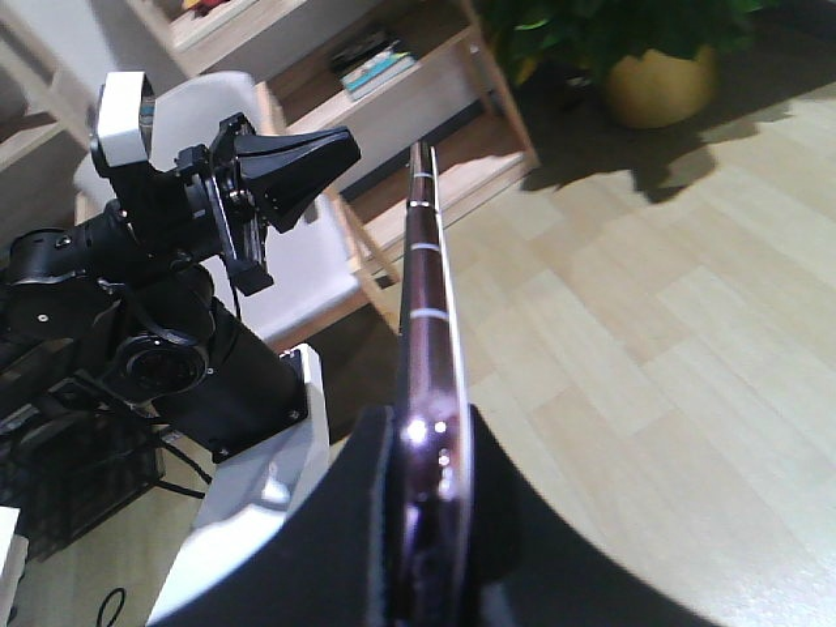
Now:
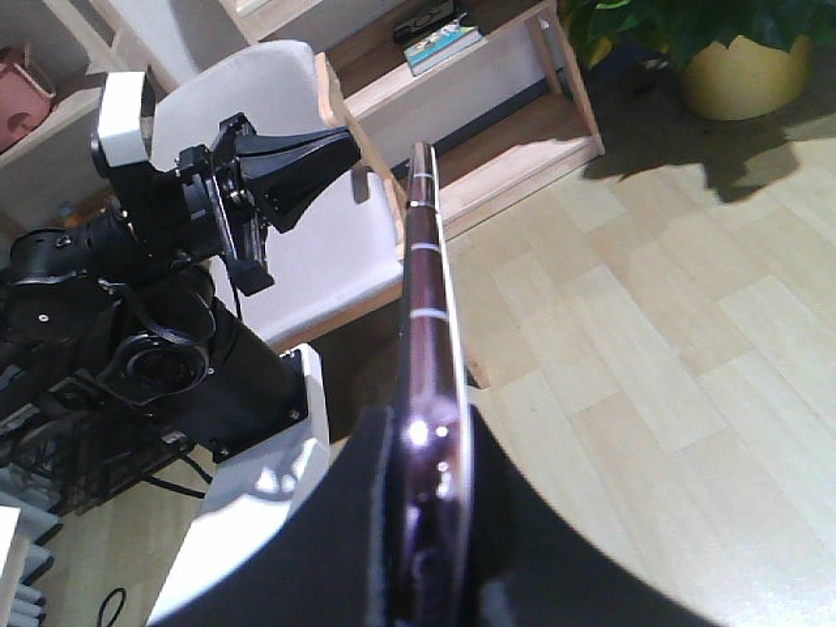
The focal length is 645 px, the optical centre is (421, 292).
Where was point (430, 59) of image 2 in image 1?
[367, 85]
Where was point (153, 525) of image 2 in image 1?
[117, 570]
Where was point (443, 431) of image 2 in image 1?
moved
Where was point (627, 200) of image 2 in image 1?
[564, 208]
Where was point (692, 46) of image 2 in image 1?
[608, 60]
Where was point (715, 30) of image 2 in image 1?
[627, 45]
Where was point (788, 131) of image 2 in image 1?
[703, 135]
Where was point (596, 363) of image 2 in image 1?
[548, 362]
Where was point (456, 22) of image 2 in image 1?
[389, 49]
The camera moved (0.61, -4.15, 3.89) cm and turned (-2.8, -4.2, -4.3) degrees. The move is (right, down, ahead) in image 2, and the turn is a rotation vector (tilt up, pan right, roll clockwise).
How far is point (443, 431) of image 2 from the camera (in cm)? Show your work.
In image 1: it moved, so can't triangulate
Estimated depth ≈ 9.3 cm
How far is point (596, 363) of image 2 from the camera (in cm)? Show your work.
In image 1: (548, 362)
Lens distortion: small
Corrected for the turn = (548, 362) rotated by (2.8, 4.2, 4.3) degrees = (593, 342)
Shift in y = 342 - 363 = -21 px
Pixels from centre = 342 - 292 = 50 px
Depth = (focal length * move down - pixels from centre * move ahead) / shift = (645 * (-4.15) - 50 * 3.89) / (-21) = (-2676.75 - 194.5) / (-21) = -2871.25 / (-21) = 136.7 cm
